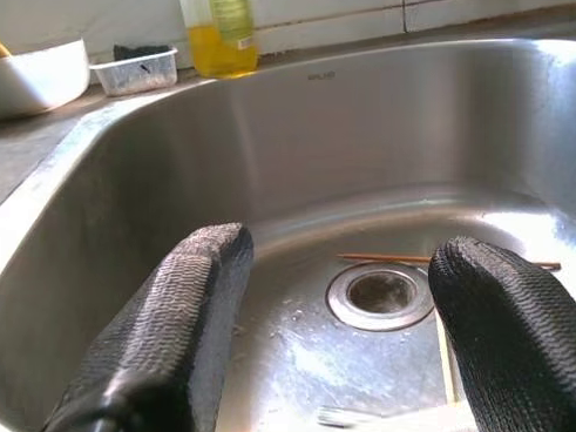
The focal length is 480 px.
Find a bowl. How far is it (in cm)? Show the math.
Location: (31, 83)
Opposite edges: (8, 58), (19, 116)
Size in the image = sqrt((19 - 8)**2 + (116 - 58)**2) = 59 px
Real size ~ 5.2 cm
Distance = focal length * real size / size in the image = 480 * 5.2 / 59 = 42.3 cm
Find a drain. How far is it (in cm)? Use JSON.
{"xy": [374, 297], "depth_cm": 46.1}
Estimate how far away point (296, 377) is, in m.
0.384
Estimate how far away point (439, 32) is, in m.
0.539
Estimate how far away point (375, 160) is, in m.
0.546
